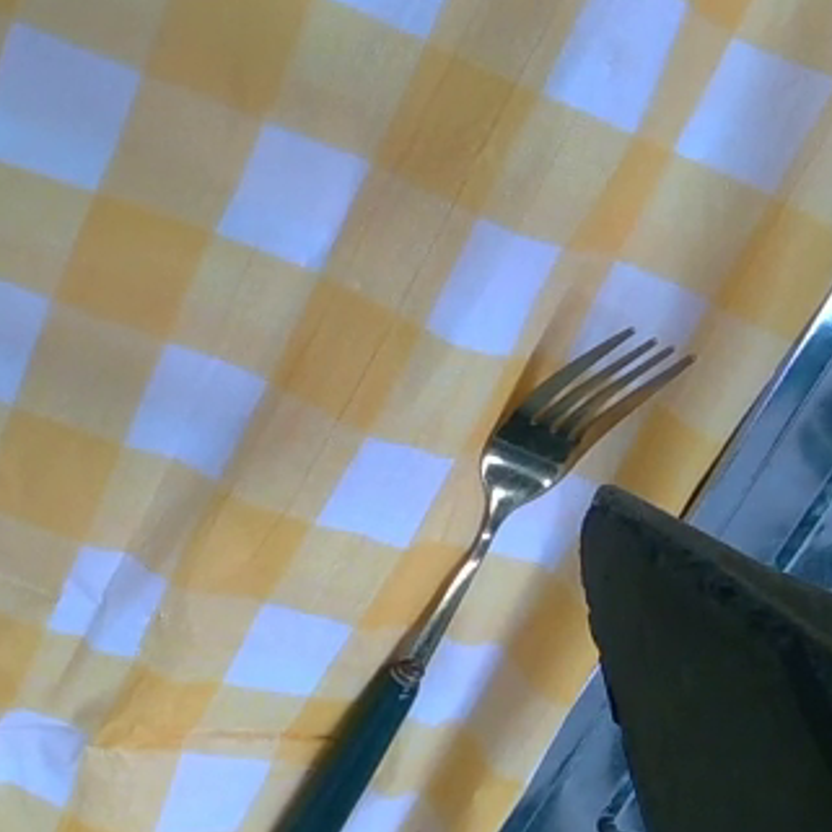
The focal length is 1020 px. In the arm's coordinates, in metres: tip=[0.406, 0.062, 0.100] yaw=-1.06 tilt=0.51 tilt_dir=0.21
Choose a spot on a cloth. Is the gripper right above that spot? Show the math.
Cloth: at (136, 133)
Spot straight below the gripper: (225, 330)
Offset right in the image ≈ -0.016 m
Offset up in the image ≈ 0.042 m
Image right, in the arm's axes = (cos(yaw), sin(yaw)) = (cos(-1.06), sin(-1.06)) = (0.489, -0.872)
Image up, in the arm's axes = (-sin(yaw), cos(yaw)) = (0.872, 0.489)
Move = offset right × image right + offset up × image up = -0.016 × (0.489, -0.872) + 0.042 × (0.872, 0.489) = (0.029, 0.034) m
Goal = tip + move = (0.406, 0.062) + (0.029, 0.034) = (0.435, 0.096) m
Length of the move = √(0.029² + 0.034²) = 0.045 m
Lined up (within 0.02 m)? 0.045 ≥ 0.02, so no
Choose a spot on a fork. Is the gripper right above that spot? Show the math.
Fork: at (592, 392)
Spot straight below the gripper: (225, 330)
Offset right in the image ≈ 0.084 m
Offset up in the image ≈ -0.018 m
Image right, in the arm's axes = (cos(yaw), sin(yaw)) = (cos(-1.06), sin(-1.06)) = (0.489, -0.872)
Image up, in the arm's axes = (-sin(yaw), cos(yaw)) = (0.872, 0.489)
Move = offset right × image right + offset up × image up = 0.084 × (0.489, -0.872) + (-0.018) × (0.872, 0.489) = (0.025, -0.082) m
Goal = tip + move = (0.406, 0.062) + (0.025, -0.082) = (0.431, -0.020) m
Length of the move = √(0.025² + (-0.082)²) = 0.086 m
Lined up (within 0.02 m)? 0.086 ≥ 0.02, so no
